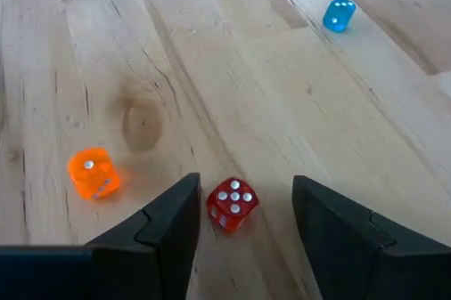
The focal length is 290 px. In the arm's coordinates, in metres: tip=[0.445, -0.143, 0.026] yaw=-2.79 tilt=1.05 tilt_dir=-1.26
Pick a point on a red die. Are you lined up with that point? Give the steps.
Red die: at (231, 205)
Going straight down, the gripper lands at: (248, 192)
Offset right in the image ~ -0.007 m
Offset up in the image ~ -0.008 m
Image right, in the arm's axes = (cos(yaw), sin(yaw)) = (cos(-2.79), sin(-2.79)) = (-0.939, -0.344)
Image up, in the arm's axes = (-sin(yaw), cos(yaw)) = (0.344, -0.939)
Move = offset right * image right + offset up * image up = -0.007 * (-0.939, -0.344) + (-0.008) * (0.344, -0.939) = (0.004, 0.010) m
Goal = tip + move = (0.445, -0.143) + (0.004, 0.010) = (0.449, -0.133) m
Distance to move = sqrt(0.004**2 + 0.010**2) = 0.011 m
Lined up (within 0.02 m)? 0.011 < 0.02, so yes
